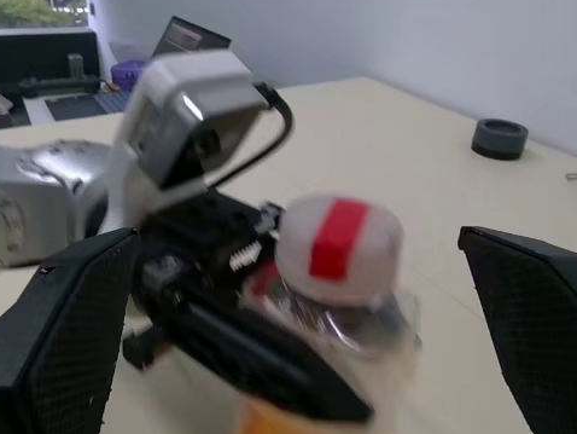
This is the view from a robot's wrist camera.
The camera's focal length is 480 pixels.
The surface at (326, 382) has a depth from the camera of 13.5 cm.
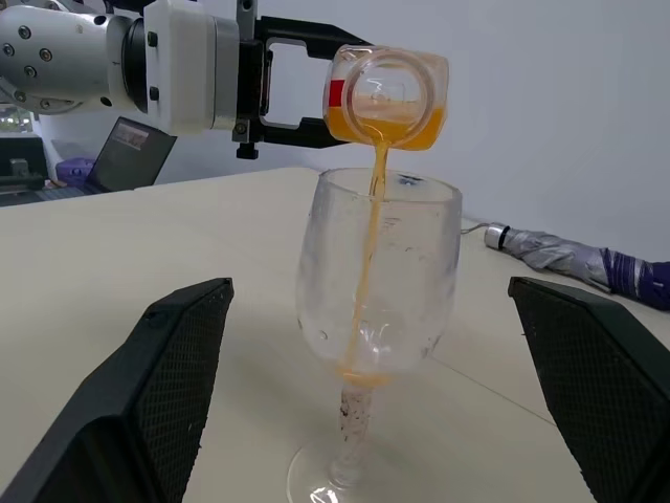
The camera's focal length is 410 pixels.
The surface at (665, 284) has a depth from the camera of 44.2 cm.
